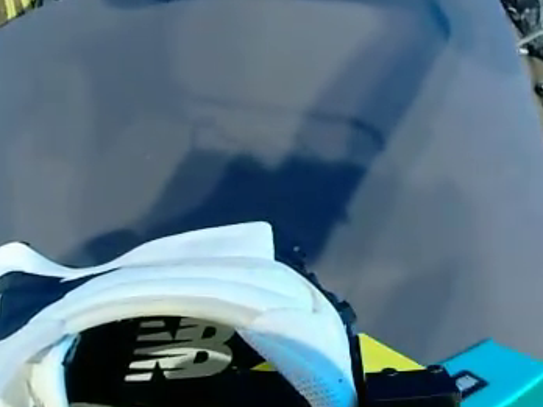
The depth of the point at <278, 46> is 390 mm.
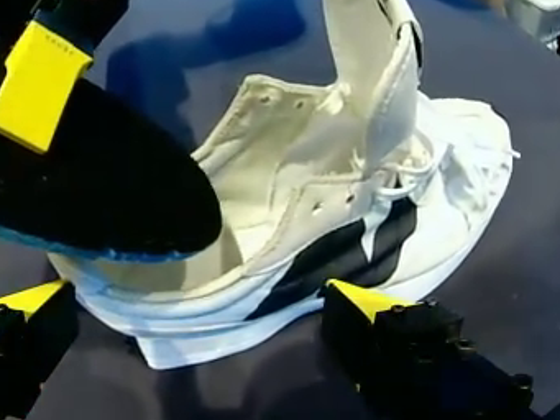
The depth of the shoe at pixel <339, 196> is 129 mm.
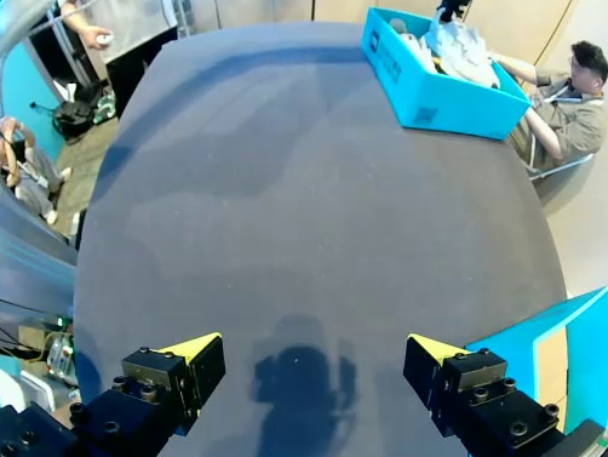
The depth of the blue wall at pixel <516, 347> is 277 mm.
